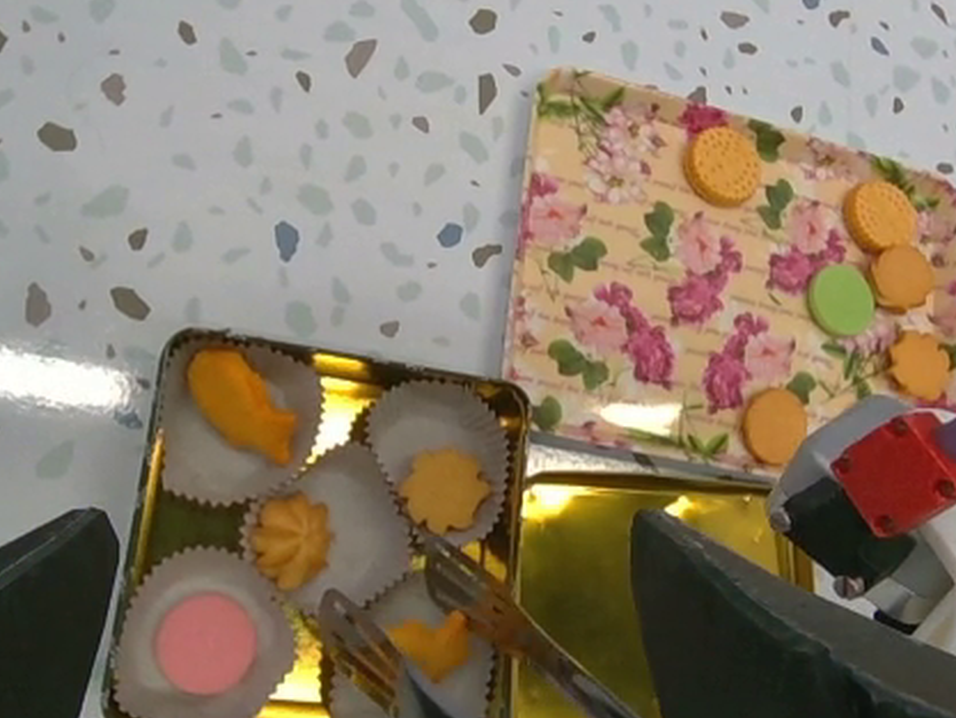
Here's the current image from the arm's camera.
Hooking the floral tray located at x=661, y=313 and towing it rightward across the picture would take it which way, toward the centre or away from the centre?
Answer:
Away from the centre
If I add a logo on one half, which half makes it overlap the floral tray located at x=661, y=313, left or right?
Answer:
Right
